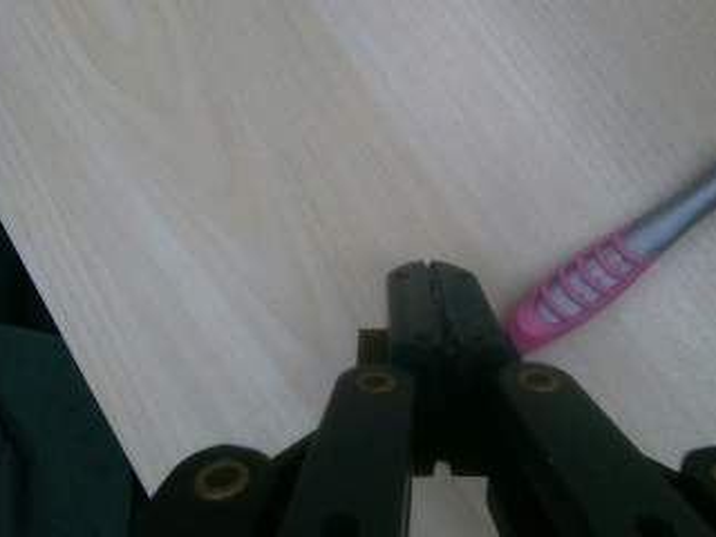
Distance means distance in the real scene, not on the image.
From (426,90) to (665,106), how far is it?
5.8cm

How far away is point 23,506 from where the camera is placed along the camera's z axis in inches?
9.04

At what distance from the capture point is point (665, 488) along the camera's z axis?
49 mm

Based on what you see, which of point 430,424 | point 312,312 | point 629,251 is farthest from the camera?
point 312,312

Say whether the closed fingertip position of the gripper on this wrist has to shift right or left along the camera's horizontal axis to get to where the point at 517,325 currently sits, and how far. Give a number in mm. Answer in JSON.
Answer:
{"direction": "right", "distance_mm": 22}

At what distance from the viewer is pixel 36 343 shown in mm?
241

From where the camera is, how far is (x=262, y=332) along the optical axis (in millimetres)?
131

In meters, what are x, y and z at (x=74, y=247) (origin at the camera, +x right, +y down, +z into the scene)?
(-0.082, -0.006, 0.144)

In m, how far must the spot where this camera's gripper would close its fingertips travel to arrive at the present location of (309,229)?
0.037

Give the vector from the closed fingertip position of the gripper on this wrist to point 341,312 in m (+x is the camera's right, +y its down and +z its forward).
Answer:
(-0.019, 0.005, 0.015)

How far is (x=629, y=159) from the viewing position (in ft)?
0.376

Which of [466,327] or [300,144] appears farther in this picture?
[300,144]

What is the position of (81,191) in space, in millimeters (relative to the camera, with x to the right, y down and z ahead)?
(-80, -22, 145)

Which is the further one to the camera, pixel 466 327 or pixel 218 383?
pixel 218 383

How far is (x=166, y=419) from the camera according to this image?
0.135 metres

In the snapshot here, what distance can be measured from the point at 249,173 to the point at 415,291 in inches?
2.67

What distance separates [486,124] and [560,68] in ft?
0.075

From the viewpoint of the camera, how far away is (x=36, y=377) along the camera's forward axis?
23.8 centimetres

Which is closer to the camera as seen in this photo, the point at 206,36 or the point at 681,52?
the point at 681,52

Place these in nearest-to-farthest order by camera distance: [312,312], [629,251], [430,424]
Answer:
1. [430,424]
2. [629,251]
3. [312,312]

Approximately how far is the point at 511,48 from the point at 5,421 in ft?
0.885

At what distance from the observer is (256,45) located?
0.136 metres

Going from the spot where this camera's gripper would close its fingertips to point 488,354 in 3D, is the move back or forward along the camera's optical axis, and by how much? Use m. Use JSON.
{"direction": "back", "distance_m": 0.037}

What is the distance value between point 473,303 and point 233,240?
7.5 centimetres

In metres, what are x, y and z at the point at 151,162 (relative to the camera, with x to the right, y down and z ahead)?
(-0.059, -0.030, 0.141)

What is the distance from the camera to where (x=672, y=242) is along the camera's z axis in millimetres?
109
